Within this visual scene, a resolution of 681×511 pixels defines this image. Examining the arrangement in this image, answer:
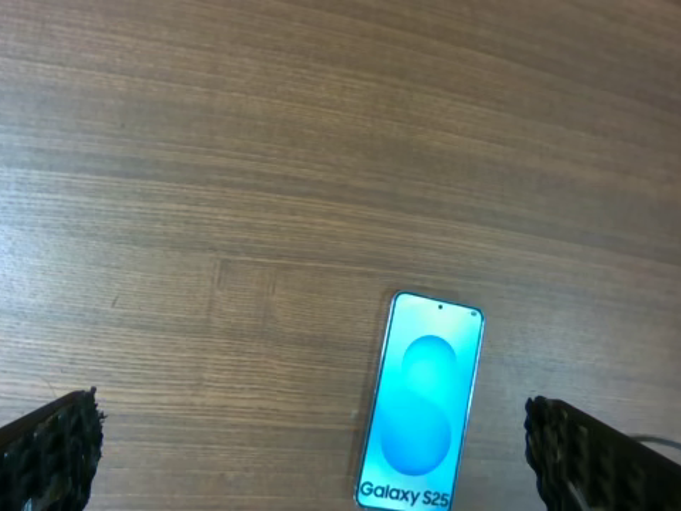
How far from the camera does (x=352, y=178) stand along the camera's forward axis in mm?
328

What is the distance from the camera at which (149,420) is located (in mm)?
279

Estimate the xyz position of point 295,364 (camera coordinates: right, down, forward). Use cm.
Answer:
(-3.0, 7.2, 30.6)

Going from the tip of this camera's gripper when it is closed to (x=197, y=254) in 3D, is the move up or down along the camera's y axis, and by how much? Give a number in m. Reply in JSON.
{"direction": "up", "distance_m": 0.034}

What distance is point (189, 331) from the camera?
0.953 ft

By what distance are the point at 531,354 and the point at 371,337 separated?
0.128 meters

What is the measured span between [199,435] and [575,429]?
0.254 m

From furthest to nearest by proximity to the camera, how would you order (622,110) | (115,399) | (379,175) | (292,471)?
(622,110) → (379,175) → (292,471) → (115,399)

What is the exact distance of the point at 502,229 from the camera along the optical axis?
355 millimetres

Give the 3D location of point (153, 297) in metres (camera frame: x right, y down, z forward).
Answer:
(-0.118, 0.027, 0.287)

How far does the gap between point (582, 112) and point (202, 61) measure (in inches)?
11.89

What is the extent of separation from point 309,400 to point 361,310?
0.230 feet

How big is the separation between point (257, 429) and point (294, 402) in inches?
1.14

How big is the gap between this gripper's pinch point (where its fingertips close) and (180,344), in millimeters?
218

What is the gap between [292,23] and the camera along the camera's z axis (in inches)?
12.86

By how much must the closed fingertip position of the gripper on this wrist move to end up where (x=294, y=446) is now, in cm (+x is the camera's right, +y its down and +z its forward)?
(-2.6, 9.2, 20.6)

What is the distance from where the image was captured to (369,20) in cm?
34.2

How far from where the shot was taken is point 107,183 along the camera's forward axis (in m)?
0.286

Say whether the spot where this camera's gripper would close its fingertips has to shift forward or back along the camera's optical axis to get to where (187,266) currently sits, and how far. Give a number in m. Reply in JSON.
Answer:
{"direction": "forward", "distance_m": 0.199}

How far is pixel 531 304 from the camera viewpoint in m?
0.355

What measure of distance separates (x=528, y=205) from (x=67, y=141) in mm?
330

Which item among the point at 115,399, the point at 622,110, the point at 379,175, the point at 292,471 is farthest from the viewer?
the point at 622,110

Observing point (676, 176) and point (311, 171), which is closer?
point (311, 171)

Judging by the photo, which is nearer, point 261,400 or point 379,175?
point 261,400

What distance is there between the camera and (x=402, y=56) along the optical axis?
1.135 feet

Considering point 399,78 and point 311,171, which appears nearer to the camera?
point 311,171

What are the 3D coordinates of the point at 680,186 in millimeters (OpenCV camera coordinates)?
(292, -59, 403)
